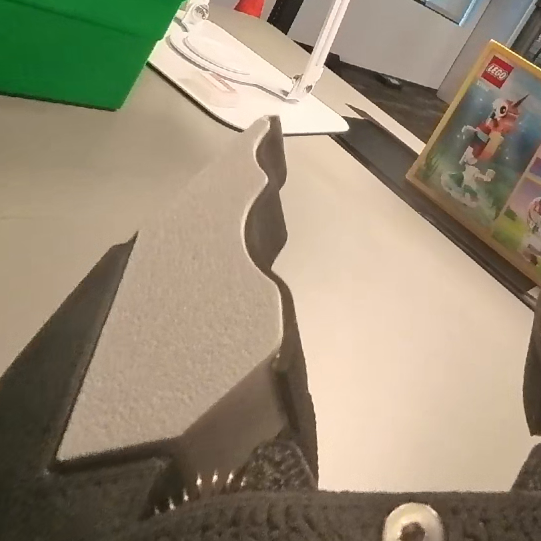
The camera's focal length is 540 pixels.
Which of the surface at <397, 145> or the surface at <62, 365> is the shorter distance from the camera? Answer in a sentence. Of the surface at <397, 145> and the surface at <62, 365>, the one in front from the camera's view is the surface at <62, 365>.
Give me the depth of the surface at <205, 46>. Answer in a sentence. The estimated depth of the surface at <205, 46> from the camera is 49.0 cm.
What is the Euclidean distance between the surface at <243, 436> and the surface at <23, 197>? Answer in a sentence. The straight-line distance between the surface at <243, 436> and the surface at <23, 197> is 20.2 cm.
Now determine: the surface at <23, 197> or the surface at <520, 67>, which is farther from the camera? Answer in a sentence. In this photo, of the surface at <23, 197> and the surface at <520, 67>, the more distant one is the surface at <520, 67>.
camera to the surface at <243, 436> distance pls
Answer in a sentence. From the viewpoint of this photo, the surface at <243, 436> is 7.7 cm away.
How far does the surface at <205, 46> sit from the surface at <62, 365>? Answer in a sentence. distance from the surface at <62, 365> to the surface at <205, 46> is roughly 46.1 cm
